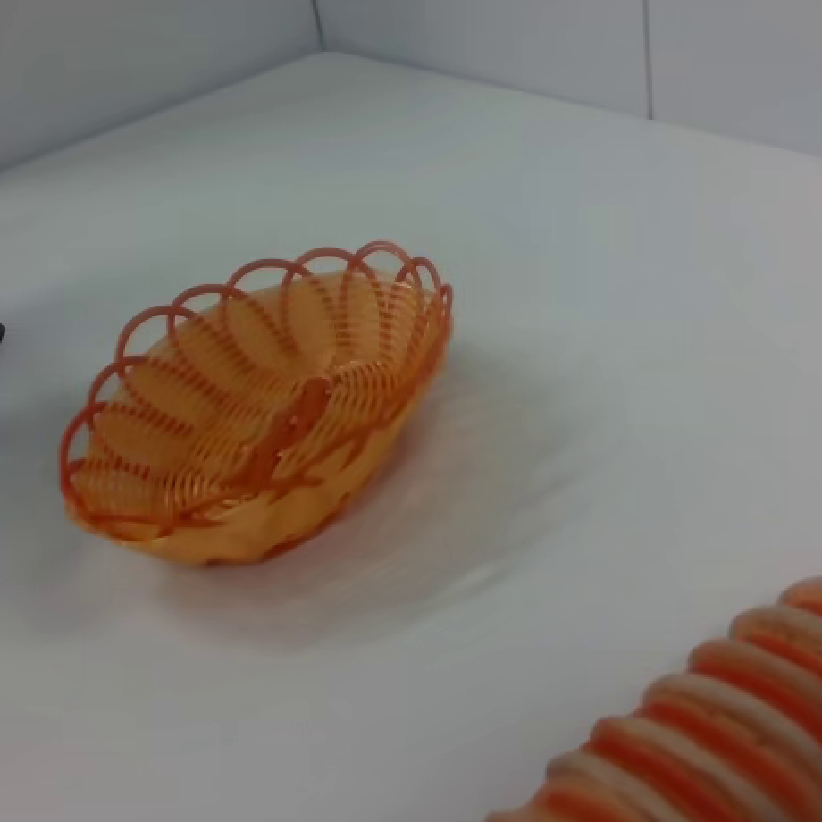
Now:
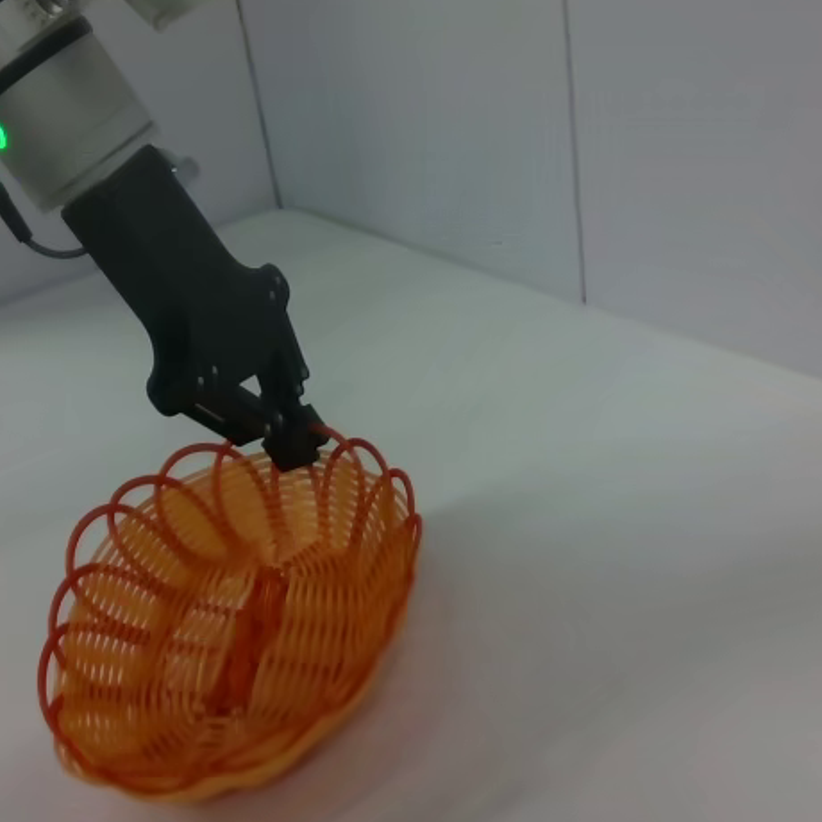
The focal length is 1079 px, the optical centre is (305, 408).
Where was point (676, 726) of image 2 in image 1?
[762, 485]
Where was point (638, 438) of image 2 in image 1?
[712, 239]
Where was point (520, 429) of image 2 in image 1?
[589, 238]
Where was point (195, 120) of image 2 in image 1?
out of view
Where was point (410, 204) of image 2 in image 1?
[463, 33]
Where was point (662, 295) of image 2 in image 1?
[732, 104]
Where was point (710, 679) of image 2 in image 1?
[795, 445]
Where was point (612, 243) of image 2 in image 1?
[680, 53]
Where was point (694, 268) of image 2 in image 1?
[768, 71]
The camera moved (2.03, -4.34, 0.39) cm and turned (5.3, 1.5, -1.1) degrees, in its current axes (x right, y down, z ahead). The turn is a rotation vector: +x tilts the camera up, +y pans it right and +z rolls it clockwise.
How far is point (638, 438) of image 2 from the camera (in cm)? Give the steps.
In image 1: (712, 239)
Lens distortion: small
Corrected for the turn = (712, 239) rotated by (-5.3, -1.5, 1.1) degrees = (678, 349)
Shift in y = 349 − 438 = -89 px
Pixels from centre = 349 − 408 = -59 px
Depth = (focal length × move down − pixels from centre × move ahead) ÷ shift = (1079 × (-4.34) − (-59) × 0.39) ÷ (-89) = (-4682.86 − (-23.01)) ÷ (-89) = -4659.85 ÷ (-89) = 52.4 cm
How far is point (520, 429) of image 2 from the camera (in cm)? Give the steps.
In image 1: (589, 238)
Lens distortion: small
Corrected for the turn = (589, 238) rotated by (-5.3, -1.5, 1.1) degrees = (559, 345)
Shift in y = 345 − 429 = -84 px
Pixels from centre = 345 − 408 = -63 px
Depth = (focal length × move down − pixels from centre × move ahead) ÷ shift = (1079 × (-4.34) − (-63) × 0.39) ÷ (-84) = (-4682.86 − (-24.57)) ÷ (-84) = -4658.29 ÷ (-84) = 55.5 cm
